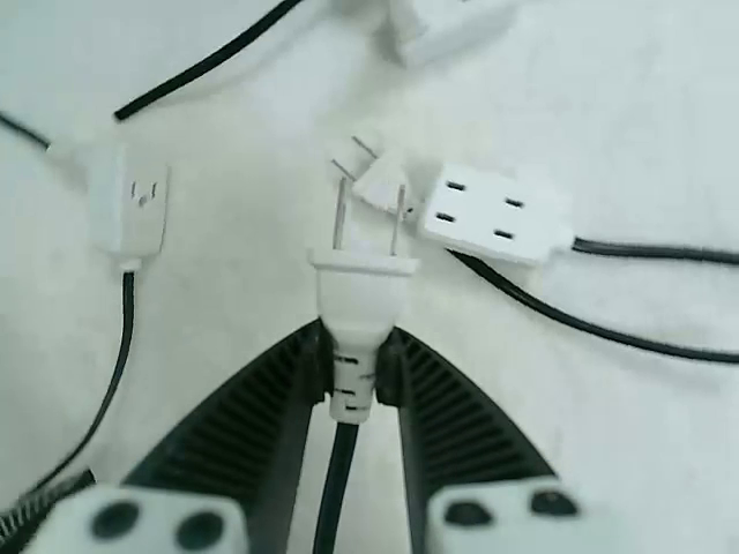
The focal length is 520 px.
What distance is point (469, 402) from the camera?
103mm

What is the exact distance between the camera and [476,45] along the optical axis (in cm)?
20.7

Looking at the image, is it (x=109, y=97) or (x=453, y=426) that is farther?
(x=109, y=97)

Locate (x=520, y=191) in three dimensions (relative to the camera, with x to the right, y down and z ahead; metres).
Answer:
(0.049, -0.031, 0.187)

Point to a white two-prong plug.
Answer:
(360, 287)

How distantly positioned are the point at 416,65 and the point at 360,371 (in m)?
0.141

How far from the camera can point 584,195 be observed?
7.89 inches

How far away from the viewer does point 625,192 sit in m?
0.197

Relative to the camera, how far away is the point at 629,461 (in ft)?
0.644

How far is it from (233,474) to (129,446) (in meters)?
0.210

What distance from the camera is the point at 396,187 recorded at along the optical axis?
209mm

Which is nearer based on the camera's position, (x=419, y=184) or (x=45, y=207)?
(x=419, y=184)

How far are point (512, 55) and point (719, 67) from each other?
7.4 centimetres

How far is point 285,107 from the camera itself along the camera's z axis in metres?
0.236

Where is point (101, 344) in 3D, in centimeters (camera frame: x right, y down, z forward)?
(-14.3, 3.4, 26.5)

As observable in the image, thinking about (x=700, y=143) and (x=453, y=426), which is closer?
(x=453, y=426)

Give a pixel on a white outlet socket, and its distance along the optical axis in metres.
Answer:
[497, 217], 0.187 metres

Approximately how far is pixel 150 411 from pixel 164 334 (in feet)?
0.129

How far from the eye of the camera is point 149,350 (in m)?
0.257
